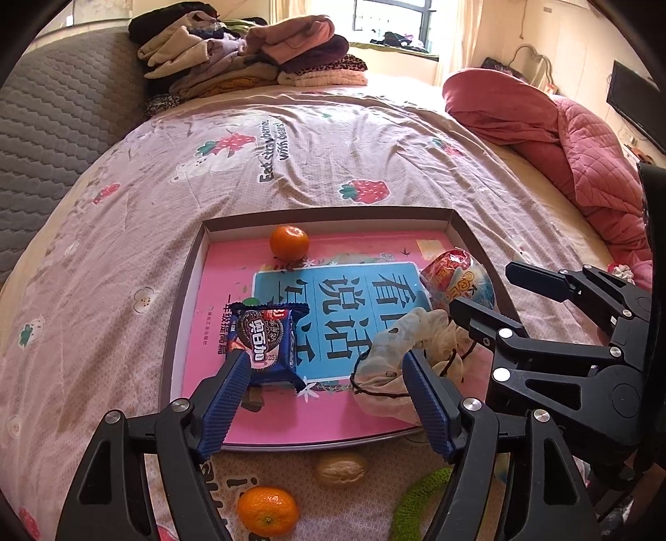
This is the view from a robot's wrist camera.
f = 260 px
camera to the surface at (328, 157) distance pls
38.6 cm
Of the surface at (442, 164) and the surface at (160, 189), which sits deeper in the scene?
the surface at (442, 164)
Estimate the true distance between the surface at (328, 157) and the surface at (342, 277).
24.6 cm
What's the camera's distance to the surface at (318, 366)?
19.4 cm
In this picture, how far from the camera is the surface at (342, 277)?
24.7 cm
